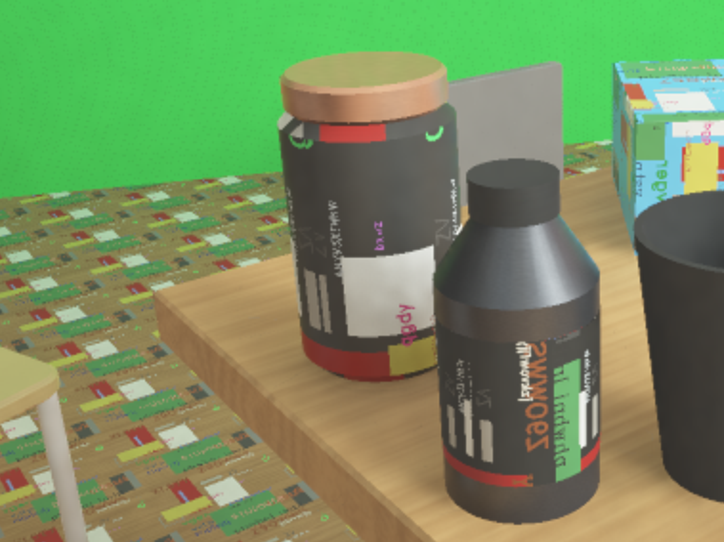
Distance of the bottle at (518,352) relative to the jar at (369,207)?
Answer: 11.1 centimetres
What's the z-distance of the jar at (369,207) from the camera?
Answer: 43.6 centimetres
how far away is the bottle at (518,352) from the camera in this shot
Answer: 34.8 centimetres
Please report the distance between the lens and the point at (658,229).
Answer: 38.4 centimetres
